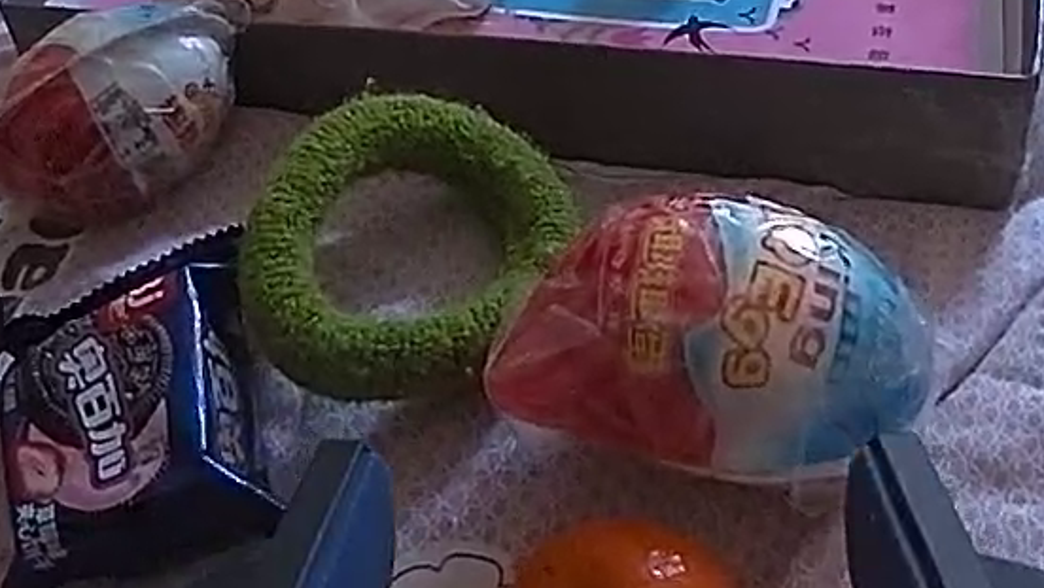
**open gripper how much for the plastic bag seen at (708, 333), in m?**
0.048

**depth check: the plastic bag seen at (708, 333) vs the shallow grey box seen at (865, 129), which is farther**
shallow grey box

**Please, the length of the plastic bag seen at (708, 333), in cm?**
7.1

